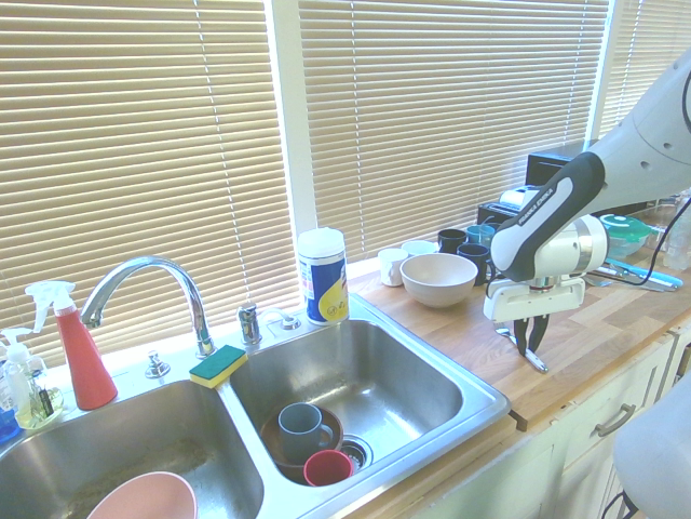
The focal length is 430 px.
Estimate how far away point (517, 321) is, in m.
0.837
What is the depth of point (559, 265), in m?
0.660
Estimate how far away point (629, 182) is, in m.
0.493
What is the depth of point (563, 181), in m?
0.552
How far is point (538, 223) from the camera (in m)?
0.598
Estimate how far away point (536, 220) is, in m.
0.601
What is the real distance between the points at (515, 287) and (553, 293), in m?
0.088
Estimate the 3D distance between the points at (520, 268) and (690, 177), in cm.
23.8
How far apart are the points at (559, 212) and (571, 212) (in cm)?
1.4
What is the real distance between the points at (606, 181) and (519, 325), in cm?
40.4
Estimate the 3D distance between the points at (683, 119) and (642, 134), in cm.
4.5
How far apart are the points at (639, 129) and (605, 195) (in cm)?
8.0
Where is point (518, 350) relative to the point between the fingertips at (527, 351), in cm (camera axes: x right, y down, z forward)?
-2.0, -0.4, -0.6
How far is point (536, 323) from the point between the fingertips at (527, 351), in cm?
6.6
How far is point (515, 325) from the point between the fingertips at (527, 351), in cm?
7.3
